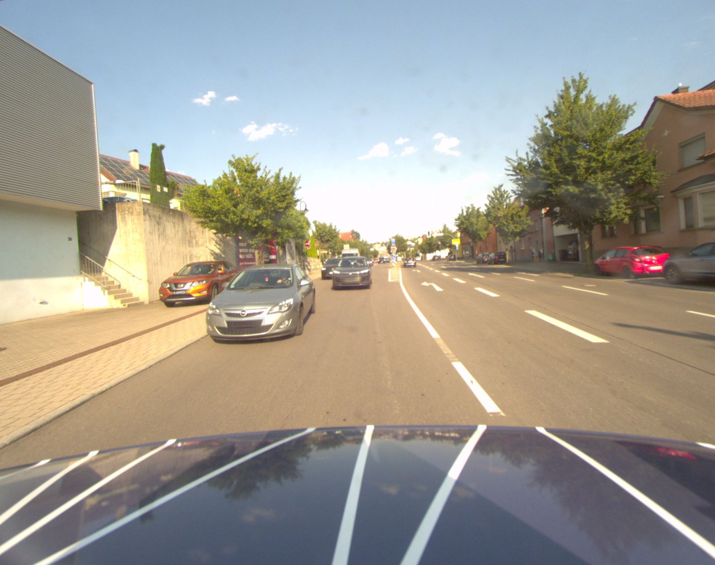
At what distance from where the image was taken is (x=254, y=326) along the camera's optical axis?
20.9 feet

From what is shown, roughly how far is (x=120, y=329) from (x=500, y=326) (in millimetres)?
9747

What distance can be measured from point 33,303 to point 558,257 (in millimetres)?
35353

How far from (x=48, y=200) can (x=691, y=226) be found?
88.2 feet

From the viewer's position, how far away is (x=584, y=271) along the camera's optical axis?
19.0m

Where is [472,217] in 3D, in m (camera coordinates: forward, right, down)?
(48.05, 17.23, -9.73)

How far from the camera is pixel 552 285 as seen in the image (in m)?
14.6

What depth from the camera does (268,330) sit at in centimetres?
595

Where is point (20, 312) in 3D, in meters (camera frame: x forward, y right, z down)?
(11.61, -11.17, 0.95)

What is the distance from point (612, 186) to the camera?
50.0ft

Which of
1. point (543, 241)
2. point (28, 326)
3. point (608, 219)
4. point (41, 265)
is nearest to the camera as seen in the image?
point (28, 326)

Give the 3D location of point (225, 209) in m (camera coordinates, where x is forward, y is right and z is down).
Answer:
(14.30, -5.62, -3.19)

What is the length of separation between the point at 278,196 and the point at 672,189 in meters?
19.5

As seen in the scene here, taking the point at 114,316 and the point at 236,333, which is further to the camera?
the point at 114,316

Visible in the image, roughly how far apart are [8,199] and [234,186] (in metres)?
7.88

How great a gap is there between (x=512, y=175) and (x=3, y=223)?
2436 centimetres

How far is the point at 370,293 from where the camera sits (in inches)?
599

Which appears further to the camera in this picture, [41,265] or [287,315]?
[41,265]

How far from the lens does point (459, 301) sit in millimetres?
11254

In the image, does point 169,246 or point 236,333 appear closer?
point 236,333

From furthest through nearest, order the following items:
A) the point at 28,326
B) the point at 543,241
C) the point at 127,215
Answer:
the point at 543,241
the point at 127,215
the point at 28,326

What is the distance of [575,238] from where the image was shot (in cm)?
2977

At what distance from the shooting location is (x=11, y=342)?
8.46 metres
